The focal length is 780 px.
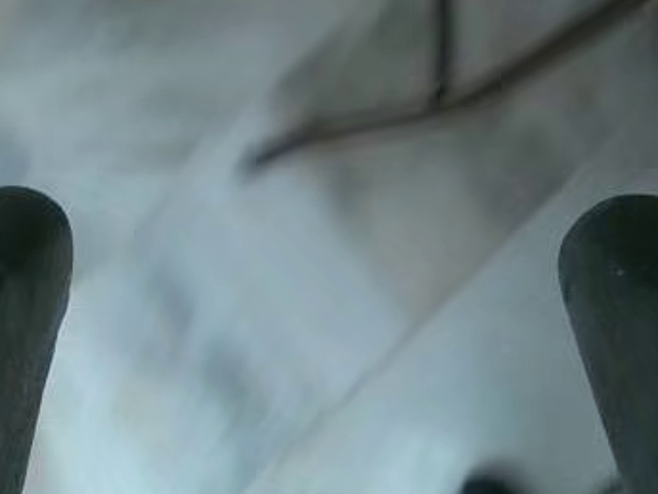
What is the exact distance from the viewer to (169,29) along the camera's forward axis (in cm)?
88.7

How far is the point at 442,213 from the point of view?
0.83 metres

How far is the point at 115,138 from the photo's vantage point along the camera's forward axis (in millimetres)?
852

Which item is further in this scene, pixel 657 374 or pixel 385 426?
pixel 385 426

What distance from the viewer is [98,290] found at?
0.81 metres

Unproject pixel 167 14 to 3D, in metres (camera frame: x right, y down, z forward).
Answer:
(-0.189, -0.273, 0.891)

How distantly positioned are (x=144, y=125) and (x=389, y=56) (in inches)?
11.16

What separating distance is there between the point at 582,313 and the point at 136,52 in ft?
2.79

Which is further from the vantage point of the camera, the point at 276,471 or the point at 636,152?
the point at 636,152

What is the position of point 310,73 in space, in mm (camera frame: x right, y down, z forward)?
(-21, -195, 869)

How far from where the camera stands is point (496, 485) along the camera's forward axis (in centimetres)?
74.7

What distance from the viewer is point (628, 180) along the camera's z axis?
865mm

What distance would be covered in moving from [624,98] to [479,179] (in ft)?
0.64

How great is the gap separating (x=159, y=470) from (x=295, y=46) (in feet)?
1.55

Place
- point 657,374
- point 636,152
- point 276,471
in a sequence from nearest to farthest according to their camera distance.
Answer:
1. point 657,374
2. point 276,471
3. point 636,152

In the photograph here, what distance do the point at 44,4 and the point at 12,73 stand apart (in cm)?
9.6

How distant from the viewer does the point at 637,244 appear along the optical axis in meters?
0.09

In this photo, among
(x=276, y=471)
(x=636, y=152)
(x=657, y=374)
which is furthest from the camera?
(x=636, y=152)

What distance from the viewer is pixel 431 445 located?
0.76 meters

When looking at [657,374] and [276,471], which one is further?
[276,471]

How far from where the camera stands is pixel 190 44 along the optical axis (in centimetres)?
88.1

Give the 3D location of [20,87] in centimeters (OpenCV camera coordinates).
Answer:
(-35.8, -18.5, 87.1)

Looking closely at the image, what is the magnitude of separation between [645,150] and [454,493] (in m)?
0.42
